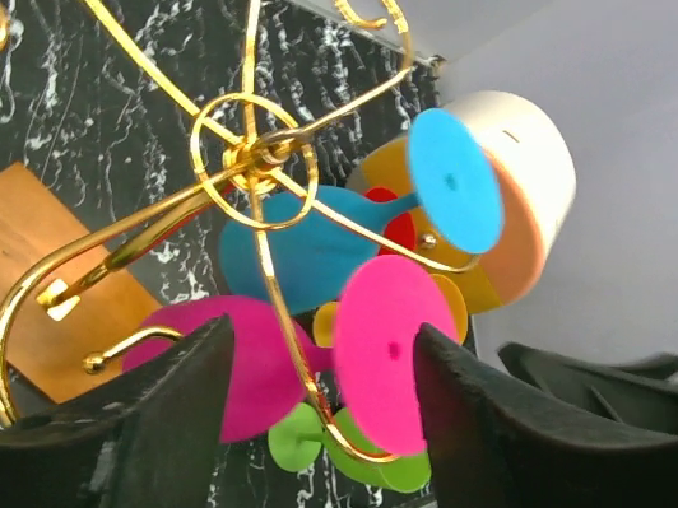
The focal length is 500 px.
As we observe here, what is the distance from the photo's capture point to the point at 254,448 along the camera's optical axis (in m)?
0.512

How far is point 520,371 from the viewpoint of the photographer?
28.6 cm

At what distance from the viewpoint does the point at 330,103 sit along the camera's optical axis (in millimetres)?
718

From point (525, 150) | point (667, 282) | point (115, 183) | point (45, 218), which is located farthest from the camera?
point (667, 282)

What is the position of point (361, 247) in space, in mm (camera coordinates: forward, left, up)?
(290, -13, 3)

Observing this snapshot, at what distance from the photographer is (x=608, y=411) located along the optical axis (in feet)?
0.873

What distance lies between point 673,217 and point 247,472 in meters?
0.623

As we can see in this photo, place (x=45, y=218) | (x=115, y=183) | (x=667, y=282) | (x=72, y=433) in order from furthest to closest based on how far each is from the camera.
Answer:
(x=667, y=282), (x=115, y=183), (x=45, y=218), (x=72, y=433)

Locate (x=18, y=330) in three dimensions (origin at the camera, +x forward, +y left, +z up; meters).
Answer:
(0.377, 0.249, -0.059)

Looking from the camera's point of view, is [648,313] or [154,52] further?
[648,313]

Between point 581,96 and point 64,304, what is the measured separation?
762 mm

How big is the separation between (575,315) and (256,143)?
704 millimetres

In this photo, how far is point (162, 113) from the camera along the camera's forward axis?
1.743 feet

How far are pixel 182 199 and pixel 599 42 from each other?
0.799m

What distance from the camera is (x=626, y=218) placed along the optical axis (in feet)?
2.329

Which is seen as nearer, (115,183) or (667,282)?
(115,183)

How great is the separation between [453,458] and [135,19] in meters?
0.580

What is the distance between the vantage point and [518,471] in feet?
0.215

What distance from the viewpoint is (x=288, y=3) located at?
708 millimetres

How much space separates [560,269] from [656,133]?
0.228m

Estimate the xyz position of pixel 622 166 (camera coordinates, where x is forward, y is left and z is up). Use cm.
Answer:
(71.9, -40.4, 12.5)

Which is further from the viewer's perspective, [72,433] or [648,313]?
[648,313]

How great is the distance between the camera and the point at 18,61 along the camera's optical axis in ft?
1.456
